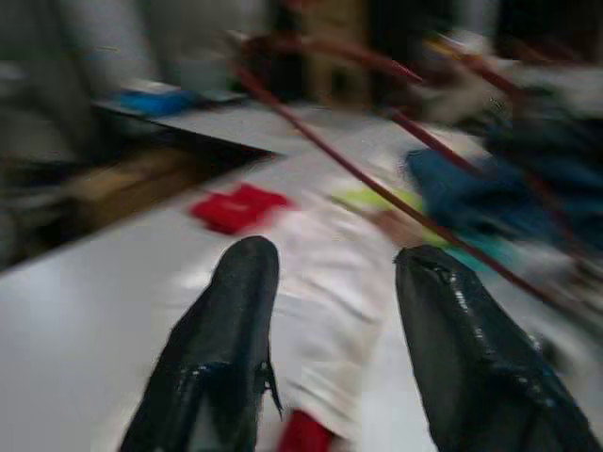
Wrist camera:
[request] Give me the depth of point x=223, y=342.
A. 13 millimeters
B. 6 millimeters
C. 61 millimeters
D. 28 millimeters
[reply] C
[request] Camera distance of point x=382, y=286?
A. 104 millimeters
B. 337 millimeters
C. 188 millimeters
[reply] B
[request] How far does point x=245, y=293 lie from the point of view of this shot?
A. 46 millimeters
B. 71 millimeters
C. 30 millimeters
[reply] B
[request] Looking at this photo, what's the depth of point x=321, y=240?
A. 390 millimeters
B. 268 millimeters
C. 185 millimeters
D. 127 millimeters
[reply] A
[request] Could you check which is nearer to the camera, point x=473, y=240 or point x=328, y=303?
A. point x=328, y=303
B. point x=473, y=240
[reply] A
[request] Camera-to-point x=375, y=304 range?
A. 331 millimeters
B. 155 millimeters
[reply] A
